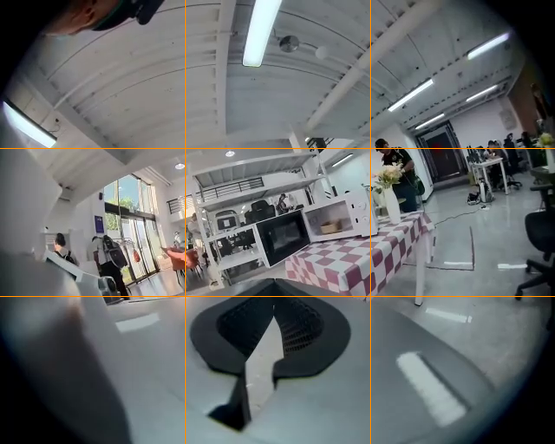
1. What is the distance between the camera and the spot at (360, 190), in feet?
1.9 ft
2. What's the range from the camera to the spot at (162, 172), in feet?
15.8 ft
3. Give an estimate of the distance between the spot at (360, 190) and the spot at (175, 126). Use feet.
8.6 ft
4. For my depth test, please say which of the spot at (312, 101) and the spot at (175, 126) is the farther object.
the spot at (312, 101)
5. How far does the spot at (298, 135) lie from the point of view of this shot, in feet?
8.2 ft
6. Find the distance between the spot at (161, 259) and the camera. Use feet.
14.3 ft
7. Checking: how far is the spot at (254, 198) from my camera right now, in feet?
6.8 ft
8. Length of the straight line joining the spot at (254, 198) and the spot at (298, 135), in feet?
5.6 ft
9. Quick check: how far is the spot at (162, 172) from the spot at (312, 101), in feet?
21.9 ft
